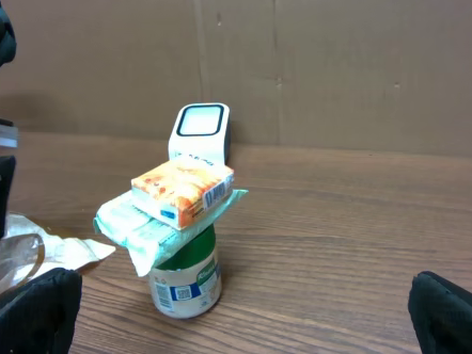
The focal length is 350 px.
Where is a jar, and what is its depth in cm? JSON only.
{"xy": [186, 277], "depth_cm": 29.0}
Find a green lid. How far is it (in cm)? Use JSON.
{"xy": [198, 248], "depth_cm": 29.0}
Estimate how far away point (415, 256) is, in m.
0.36
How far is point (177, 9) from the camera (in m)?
0.61
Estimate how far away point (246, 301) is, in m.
0.33
